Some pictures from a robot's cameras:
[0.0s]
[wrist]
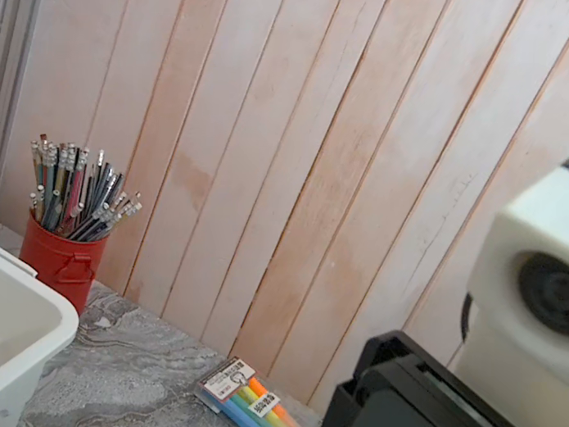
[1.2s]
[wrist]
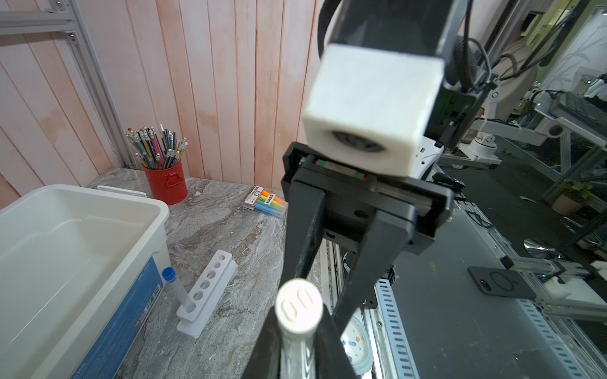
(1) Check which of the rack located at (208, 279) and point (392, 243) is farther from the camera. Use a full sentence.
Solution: Between point (392, 243) and the rack located at (208, 279), the one that lies farther from the camera is the rack located at (208, 279).
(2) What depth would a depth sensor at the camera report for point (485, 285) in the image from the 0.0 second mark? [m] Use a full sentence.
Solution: The z-distance from the camera to point (485, 285) in the image from the 0.0 second mark is 0.122 m.
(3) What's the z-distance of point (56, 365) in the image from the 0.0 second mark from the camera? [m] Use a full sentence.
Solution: From the look of it, point (56, 365) in the image from the 0.0 second mark is 0.607 m from the camera.
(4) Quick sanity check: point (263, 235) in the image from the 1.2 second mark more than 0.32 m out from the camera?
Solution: yep
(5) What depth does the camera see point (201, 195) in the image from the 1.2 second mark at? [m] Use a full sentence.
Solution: Measured from the camera, point (201, 195) in the image from the 1.2 second mark is 0.668 m away.
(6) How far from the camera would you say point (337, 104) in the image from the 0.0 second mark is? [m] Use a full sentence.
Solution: From where the picture was taken, point (337, 104) in the image from the 0.0 second mark is about 0.715 m away.
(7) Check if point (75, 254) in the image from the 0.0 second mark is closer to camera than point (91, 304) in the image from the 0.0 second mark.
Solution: yep
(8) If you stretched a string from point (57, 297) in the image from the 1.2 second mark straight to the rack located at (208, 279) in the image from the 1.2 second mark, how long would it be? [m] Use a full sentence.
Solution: The rack located at (208, 279) in the image from the 1.2 second mark lies at a distance from point (57, 297) in the image from the 1.2 second mark of about 0.280 m.
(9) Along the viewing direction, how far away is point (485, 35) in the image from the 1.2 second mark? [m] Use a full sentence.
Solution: Point (485, 35) in the image from the 1.2 second mark has a depth from the camera of 0.505 m.
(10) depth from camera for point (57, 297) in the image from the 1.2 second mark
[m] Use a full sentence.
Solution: The camera sees point (57, 297) in the image from the 1.2 second mark at a depth of 0.402 m.
